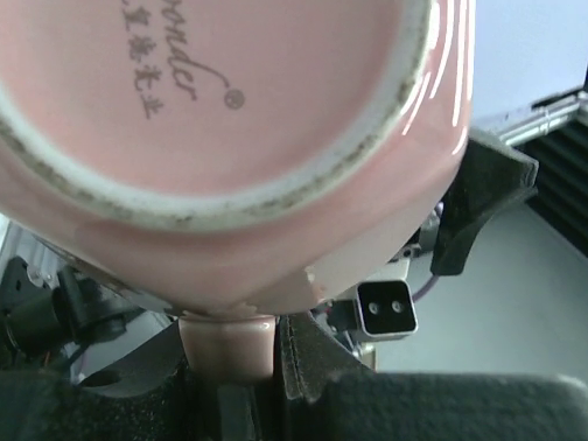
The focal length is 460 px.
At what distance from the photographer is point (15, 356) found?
446mm

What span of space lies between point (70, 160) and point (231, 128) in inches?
0.88

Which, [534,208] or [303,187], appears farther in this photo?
[534,208]

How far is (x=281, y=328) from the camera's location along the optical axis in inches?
3.90

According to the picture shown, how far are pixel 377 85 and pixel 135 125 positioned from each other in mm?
34

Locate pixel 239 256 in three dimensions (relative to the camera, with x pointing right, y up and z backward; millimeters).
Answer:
(-8, -5, -66)

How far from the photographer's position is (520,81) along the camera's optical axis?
2.678 ft

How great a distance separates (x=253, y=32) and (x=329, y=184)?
0.03m

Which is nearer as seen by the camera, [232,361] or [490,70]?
[232,361]

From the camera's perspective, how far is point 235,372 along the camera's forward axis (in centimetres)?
8.2

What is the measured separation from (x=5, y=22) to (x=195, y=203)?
37 mm

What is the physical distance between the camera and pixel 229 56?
66mm

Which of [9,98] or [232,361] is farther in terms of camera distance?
[232,361]

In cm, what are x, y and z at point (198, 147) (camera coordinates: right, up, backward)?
(-1.3, 1.0, -6.3)

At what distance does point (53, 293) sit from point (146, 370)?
44.9 cm

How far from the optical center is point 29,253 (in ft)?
1.86

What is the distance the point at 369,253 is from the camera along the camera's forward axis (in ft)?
0.26

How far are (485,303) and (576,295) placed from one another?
49.6 cm

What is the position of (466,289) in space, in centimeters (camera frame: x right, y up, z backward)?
(104.5, -42.4, -281.6)

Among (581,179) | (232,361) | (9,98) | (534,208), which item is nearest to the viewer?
(9,98)

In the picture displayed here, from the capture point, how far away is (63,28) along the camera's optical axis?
0.06 m

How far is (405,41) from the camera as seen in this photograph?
0.07 metres

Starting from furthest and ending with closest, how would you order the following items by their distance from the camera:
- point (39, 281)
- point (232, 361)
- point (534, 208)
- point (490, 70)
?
point (534, 208), point (490, 70), point (39, 281), point (232, 361)
